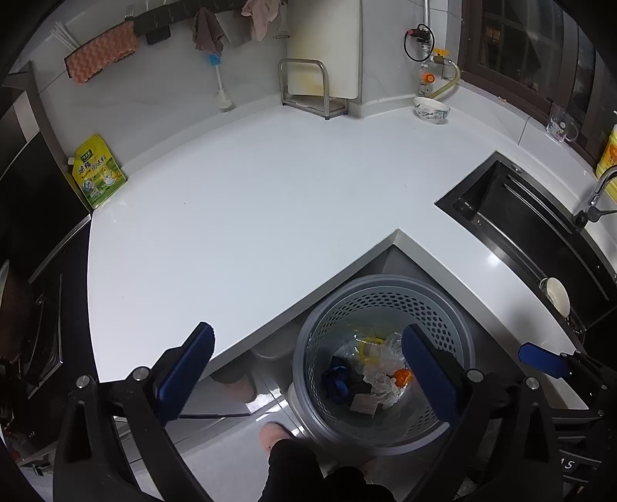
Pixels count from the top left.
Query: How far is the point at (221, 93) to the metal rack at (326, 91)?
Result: 29.2 cm
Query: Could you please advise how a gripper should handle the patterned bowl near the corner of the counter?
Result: Grip it gently by the rim and keep it level, as it may be breakable.
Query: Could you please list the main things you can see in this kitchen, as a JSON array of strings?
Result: ["white countertop", "grey perforated bin", "dark sink", "faucet", "metal rack", "white board", "patterned bowl", "yellow and green packet", "hanging cloths", "window"]
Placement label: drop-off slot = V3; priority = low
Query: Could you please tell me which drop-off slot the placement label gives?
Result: Slot V3
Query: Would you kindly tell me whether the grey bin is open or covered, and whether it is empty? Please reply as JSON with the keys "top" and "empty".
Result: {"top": "open", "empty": false}
